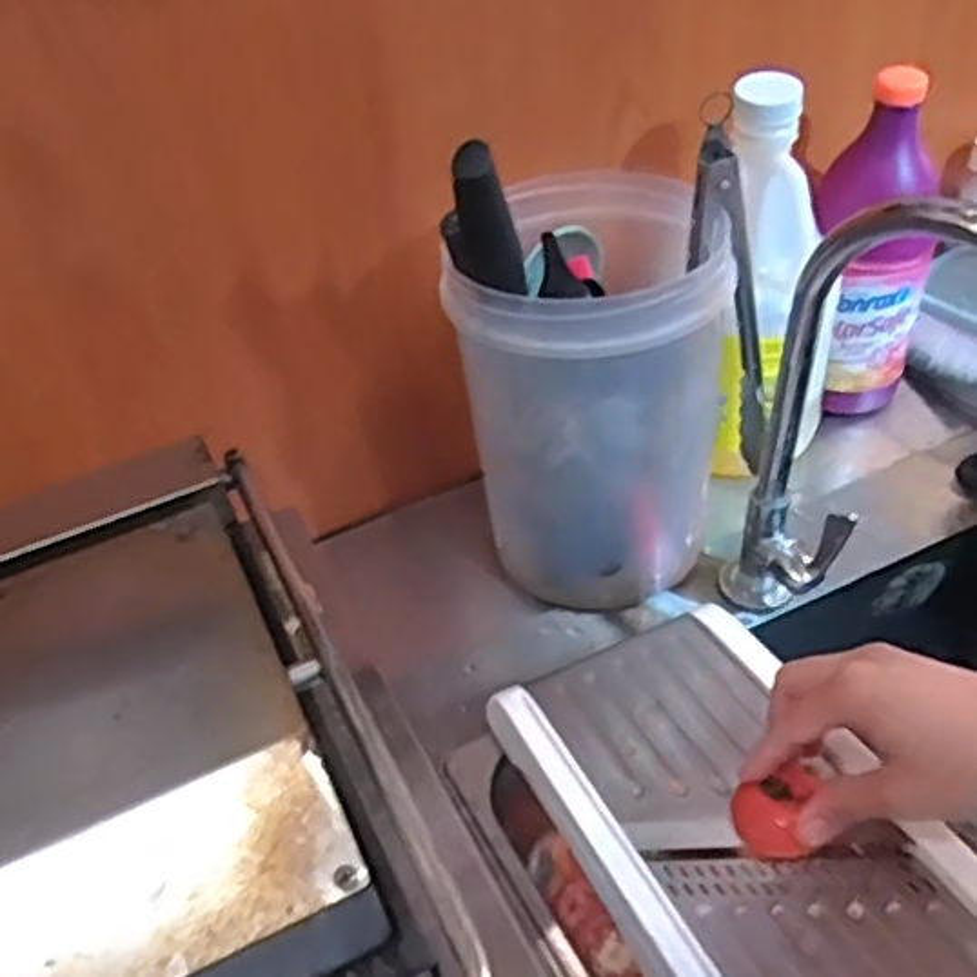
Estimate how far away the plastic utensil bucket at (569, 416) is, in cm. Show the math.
Opposite edges: (585, 173), (585, 609)
Actual size: about 27.3 cm
Size in pixels = 609 - 173 = 436 px
Focal length: about 1020 px
Depth = focal length * actual size / size in pixels = 1020 * 27.3 / 436 = 63.9 cm
